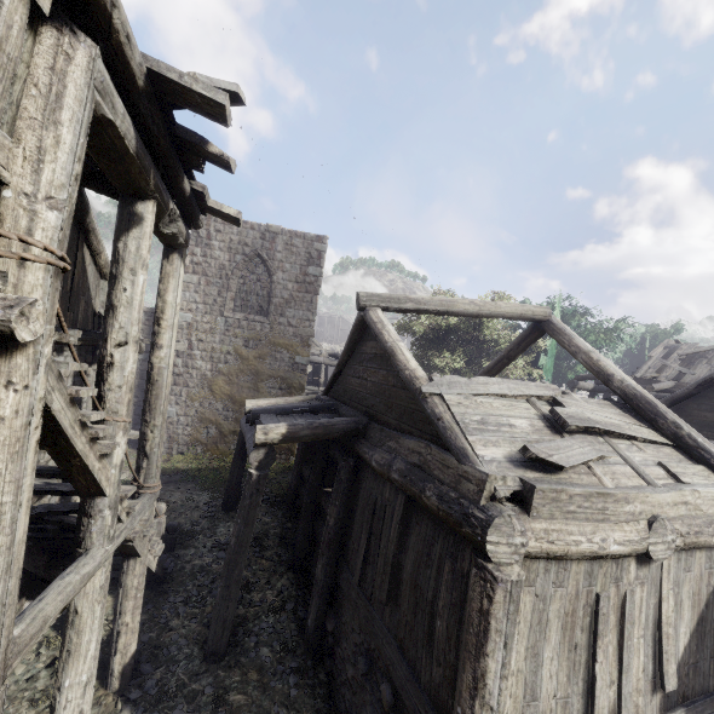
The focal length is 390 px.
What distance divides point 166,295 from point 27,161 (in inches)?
181

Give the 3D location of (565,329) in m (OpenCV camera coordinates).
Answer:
(5.10, -0.68, 9.31)

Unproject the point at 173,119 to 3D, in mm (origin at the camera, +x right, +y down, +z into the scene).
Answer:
(-2260, -2942, 4799)

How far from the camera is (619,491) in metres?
4.98

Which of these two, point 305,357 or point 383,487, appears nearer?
point 383,487

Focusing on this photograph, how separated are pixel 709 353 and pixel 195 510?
29691mm

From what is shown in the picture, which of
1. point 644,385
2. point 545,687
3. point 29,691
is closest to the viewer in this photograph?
point 545,687

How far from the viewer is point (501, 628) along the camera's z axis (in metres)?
4.05

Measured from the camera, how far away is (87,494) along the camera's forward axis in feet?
16.7

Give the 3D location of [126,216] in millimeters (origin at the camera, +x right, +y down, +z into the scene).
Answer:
(-3053, -1877, 5196)

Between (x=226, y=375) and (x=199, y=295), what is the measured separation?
3.75 meters

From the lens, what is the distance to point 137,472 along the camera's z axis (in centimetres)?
741

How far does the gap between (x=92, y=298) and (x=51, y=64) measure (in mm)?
7196

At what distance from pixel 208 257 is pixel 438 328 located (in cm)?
1603

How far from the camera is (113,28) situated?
3.30 metres

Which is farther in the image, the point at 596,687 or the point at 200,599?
the point at 200,599

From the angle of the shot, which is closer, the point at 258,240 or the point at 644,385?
the point at 258,240

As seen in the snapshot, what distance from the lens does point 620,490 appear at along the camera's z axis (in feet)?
16.4

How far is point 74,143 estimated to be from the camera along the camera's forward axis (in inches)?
126

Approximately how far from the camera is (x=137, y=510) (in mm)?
6593

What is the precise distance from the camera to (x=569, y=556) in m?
4.59

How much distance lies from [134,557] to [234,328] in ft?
37.7

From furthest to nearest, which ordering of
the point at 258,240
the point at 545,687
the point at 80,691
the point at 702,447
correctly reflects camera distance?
the point at 258,240, the point at 702,447, the point at 80,691, the point at 545,687
